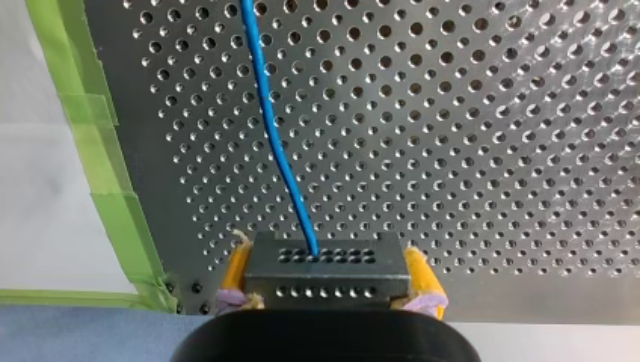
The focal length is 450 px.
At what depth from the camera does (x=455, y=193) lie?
36.0 centimetres

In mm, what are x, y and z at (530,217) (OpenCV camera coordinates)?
(167, 19, 365)

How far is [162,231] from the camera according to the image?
41.9 centimetres

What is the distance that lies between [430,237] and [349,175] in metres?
0.090

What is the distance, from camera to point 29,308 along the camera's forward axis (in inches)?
23.20

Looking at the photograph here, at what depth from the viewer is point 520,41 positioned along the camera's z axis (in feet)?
0.957

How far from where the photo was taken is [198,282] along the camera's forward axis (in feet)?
1.483

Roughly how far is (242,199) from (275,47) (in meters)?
0.135

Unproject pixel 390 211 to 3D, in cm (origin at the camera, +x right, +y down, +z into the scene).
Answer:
(5.7, 1.5, 37.7)

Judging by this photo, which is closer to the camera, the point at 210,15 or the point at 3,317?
the point at 210,15

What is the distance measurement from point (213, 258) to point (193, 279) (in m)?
0.039

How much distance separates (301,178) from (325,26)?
123 millimetres

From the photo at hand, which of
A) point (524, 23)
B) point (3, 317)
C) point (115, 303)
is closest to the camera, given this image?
point (524, 23)

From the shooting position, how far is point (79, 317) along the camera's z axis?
0.596 m

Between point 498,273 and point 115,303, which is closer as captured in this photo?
point 498,273

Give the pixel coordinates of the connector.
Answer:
(325,270)

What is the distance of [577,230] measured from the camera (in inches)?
14.37

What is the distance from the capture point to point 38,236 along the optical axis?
0.448 m
